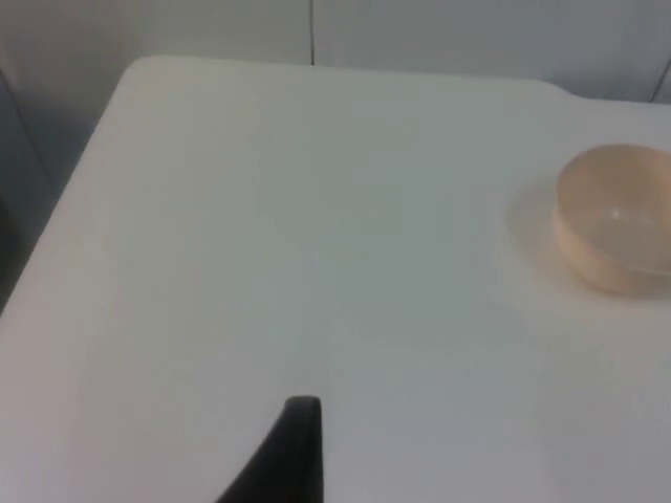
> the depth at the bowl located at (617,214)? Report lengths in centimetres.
Estimated at 60.7 cm.
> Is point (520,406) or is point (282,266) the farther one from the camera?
Point (282,266) is further.
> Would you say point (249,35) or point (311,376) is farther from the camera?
Point (249,35), I'd say.
